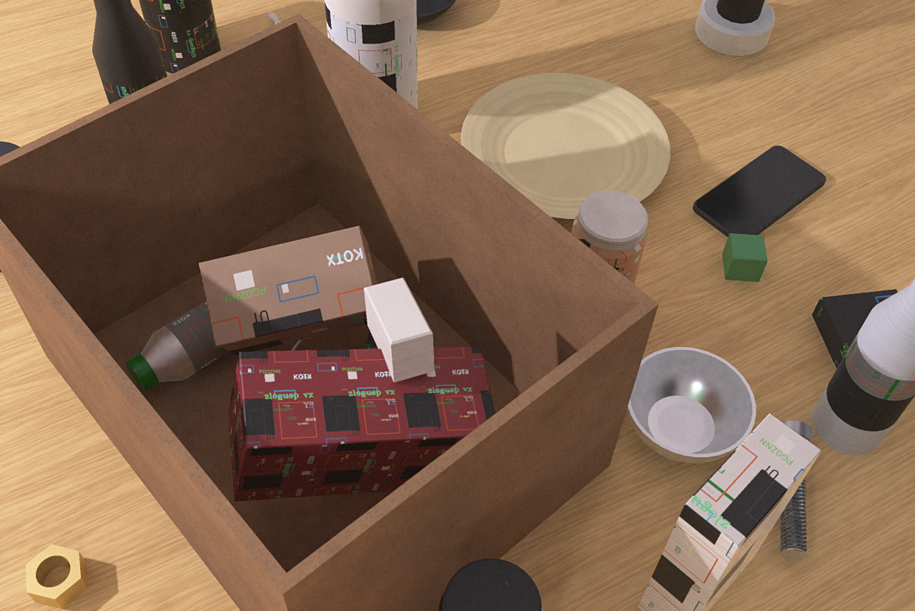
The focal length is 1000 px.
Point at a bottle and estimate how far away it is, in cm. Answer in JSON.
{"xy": [176, 350], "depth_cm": 83.4}
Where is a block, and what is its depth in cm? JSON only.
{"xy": [399, 329], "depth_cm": 66.7}
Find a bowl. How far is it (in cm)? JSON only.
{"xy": [690, 405], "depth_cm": 86.4}
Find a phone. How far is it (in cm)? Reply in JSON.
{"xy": [759, 193], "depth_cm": 101.5}
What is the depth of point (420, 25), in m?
1.180
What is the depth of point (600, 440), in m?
0.765
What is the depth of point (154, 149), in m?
0.808
